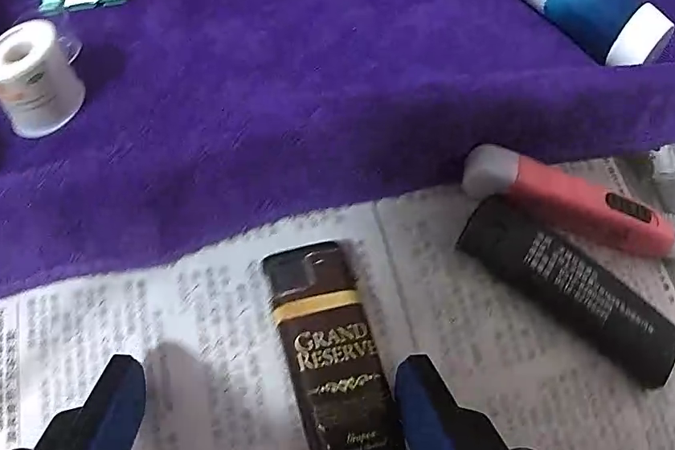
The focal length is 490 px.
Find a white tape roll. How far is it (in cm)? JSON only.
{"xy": [27, 73], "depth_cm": 13.8}
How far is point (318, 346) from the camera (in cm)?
11.8
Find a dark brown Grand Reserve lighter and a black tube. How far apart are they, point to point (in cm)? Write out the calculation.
Dark brown Grand Reserve lighter: pixel (349, 415), depth: about 11.0 cm
Black tube: pixel (532, 258), depth: about 12.3 cm
Difference across the image: about 6.5 cm
Depth difference = 12.3 - 11.0 = 1.3 cm
Distance = sqrt(difference across the image^2 + depth difference^2) = sqrt(6.5^2 + 1.3^2) = 6.6 cm
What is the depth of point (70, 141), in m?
0.160
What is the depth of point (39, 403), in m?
0.123
